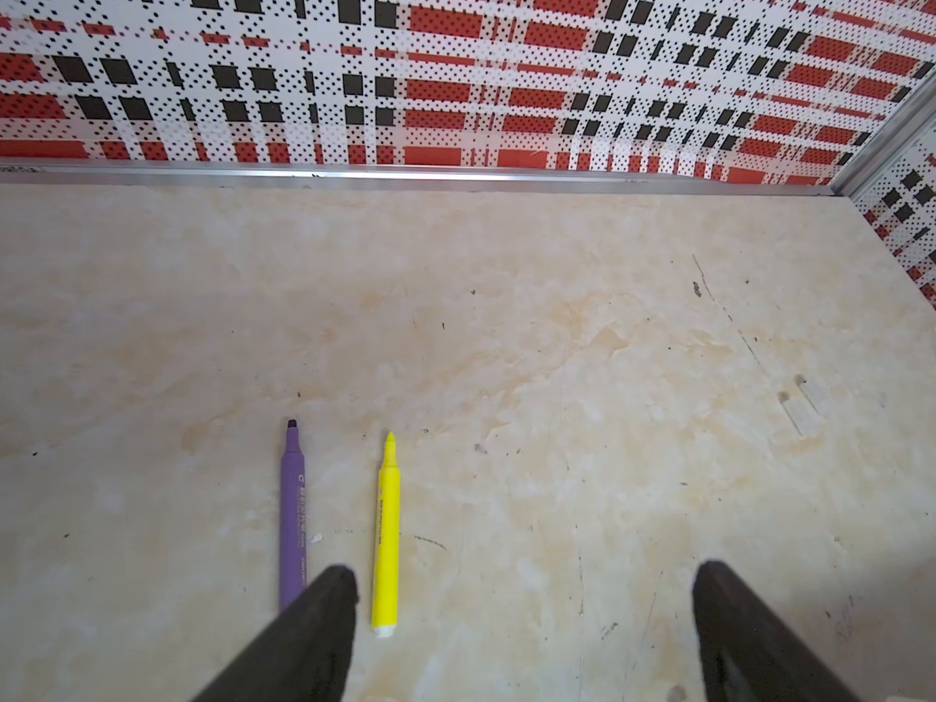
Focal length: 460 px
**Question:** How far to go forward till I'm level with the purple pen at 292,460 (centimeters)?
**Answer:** ~18.1 cm

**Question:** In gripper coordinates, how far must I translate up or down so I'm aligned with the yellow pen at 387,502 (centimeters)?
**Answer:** Down: 15.5 cm

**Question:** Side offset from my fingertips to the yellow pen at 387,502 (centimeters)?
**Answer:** Left: 9.4 cm

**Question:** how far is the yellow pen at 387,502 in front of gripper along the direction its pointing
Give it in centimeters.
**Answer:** ~17.0 cm

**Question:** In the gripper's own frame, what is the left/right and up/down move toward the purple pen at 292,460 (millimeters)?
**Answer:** Left: 159 mm and down: 129 mm

